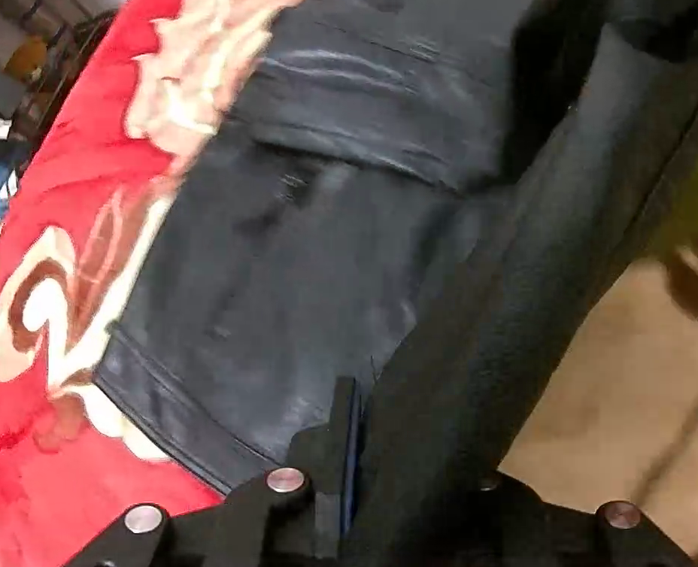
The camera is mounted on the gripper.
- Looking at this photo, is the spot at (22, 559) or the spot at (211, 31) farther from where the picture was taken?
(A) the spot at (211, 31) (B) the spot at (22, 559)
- A
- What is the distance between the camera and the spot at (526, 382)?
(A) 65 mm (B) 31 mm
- A
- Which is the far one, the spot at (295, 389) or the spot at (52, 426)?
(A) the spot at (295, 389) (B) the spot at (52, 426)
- B
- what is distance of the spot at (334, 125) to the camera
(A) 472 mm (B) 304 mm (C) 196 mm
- B
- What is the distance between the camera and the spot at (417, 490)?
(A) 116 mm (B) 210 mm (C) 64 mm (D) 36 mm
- C
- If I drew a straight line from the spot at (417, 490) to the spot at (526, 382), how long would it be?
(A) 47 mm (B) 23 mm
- B
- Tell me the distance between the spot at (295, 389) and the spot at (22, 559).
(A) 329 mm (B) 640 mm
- A
